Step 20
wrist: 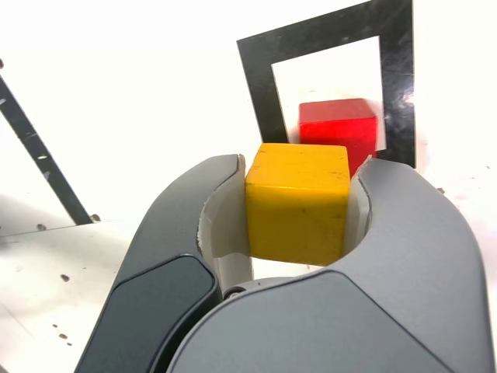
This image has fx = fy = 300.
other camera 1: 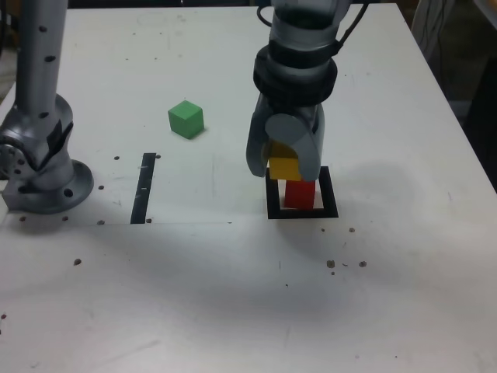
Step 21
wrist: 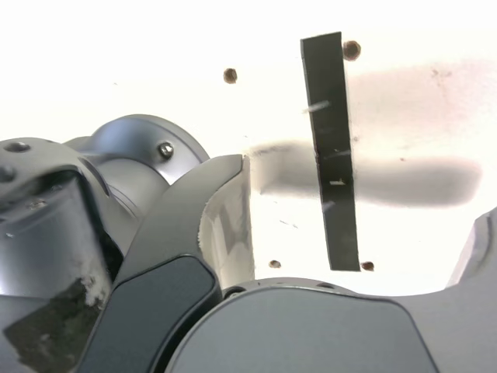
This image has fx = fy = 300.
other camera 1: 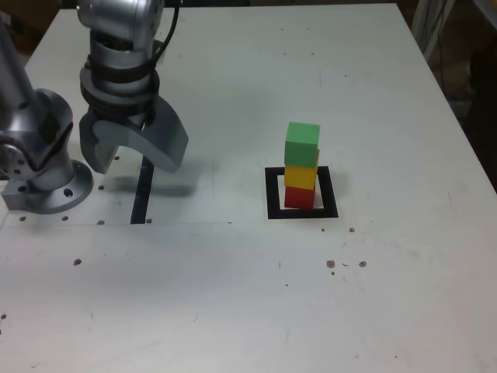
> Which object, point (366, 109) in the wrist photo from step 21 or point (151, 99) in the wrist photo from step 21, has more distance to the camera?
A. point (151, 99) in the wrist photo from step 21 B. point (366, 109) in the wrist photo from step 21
A
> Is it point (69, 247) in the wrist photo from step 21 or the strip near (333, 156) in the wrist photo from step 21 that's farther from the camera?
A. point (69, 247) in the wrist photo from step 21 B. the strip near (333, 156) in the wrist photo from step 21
B
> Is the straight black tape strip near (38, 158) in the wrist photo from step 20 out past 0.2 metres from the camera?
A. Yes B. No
A
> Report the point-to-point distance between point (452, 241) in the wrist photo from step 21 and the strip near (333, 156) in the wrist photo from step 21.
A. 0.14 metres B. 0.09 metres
B
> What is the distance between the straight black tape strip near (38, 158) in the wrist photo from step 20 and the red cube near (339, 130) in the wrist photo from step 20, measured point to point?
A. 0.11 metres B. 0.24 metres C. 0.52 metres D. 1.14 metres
B
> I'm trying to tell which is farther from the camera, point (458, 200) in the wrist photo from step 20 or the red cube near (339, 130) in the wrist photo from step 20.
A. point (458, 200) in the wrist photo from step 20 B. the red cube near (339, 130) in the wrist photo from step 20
A
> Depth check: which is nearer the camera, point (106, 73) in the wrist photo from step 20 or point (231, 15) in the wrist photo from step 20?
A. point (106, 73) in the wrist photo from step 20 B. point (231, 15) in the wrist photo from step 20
B
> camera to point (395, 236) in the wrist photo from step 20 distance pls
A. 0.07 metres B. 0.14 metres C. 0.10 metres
A
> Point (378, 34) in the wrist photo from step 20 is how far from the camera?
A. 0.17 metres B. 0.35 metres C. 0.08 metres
A
